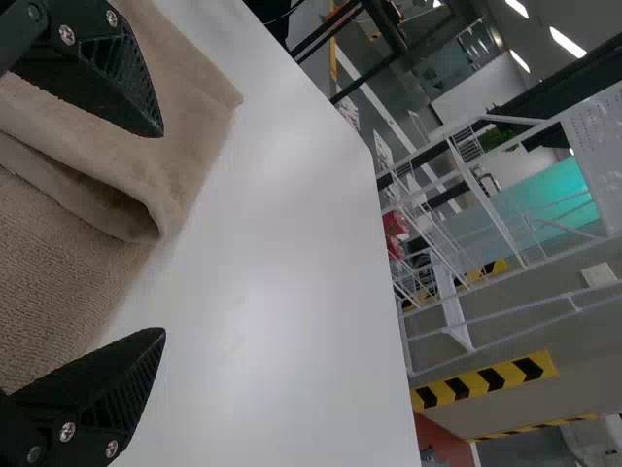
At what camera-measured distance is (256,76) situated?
0.634 meters

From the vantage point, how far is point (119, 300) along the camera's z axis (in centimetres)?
25.7

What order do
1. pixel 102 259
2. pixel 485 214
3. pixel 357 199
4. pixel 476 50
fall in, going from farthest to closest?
pixel 476 50 > pixel 485 214 > pixel 357 199 > pixel 102 259

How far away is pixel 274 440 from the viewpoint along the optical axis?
12.34 inches

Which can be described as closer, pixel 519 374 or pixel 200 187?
pixel 200 187

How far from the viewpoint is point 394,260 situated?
1804mm

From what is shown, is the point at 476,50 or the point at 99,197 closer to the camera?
the point at 99,197

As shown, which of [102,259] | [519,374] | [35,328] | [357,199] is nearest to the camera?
[35,328]

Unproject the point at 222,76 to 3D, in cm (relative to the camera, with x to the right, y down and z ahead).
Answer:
(-12.0, -19.9, 48.9)

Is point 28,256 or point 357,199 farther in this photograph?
point 357,199

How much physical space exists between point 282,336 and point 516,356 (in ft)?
6.478

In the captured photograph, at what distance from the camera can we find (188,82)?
1.478 feet

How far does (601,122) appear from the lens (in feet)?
4.121

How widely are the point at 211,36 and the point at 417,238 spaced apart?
2546 mm

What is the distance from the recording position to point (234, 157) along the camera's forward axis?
0.471m

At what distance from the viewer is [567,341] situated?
1.832 m

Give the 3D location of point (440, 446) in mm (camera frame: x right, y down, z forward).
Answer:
(755, 1298, 2288)

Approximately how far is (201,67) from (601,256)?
2210mm

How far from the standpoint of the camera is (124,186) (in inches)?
10.79

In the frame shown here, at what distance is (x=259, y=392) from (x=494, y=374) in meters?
2.021

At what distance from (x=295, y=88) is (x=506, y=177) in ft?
28.293

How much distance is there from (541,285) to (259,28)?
6.605ft

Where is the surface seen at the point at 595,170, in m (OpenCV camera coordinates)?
(1.017, -0.220, 1.378)
